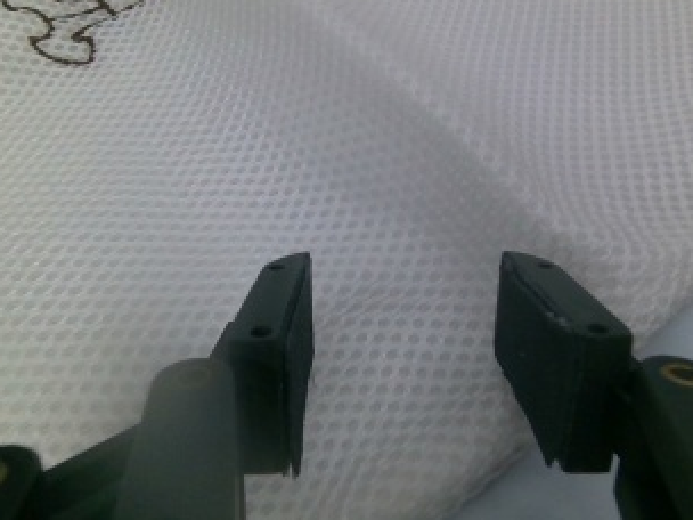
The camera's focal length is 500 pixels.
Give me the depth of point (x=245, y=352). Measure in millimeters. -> It's roughly 72mm from the lens.
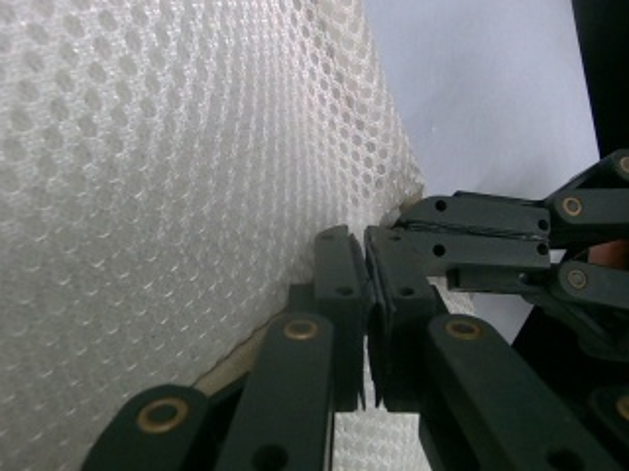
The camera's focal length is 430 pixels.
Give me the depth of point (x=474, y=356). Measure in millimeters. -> It's roughly 64mm from the lens.
